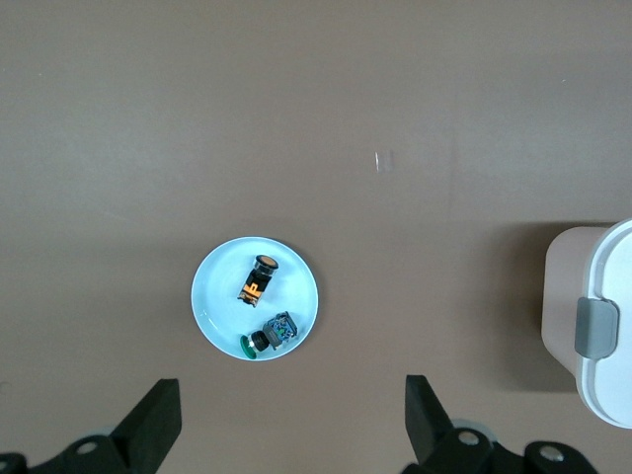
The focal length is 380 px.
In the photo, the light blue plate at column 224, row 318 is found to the left of the gripper.
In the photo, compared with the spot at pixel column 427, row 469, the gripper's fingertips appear higher.
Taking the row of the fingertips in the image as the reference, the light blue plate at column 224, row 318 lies above it.
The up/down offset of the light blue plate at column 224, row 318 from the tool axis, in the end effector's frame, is 9 centimetres down.
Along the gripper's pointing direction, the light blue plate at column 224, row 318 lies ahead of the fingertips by 41 centimetres.
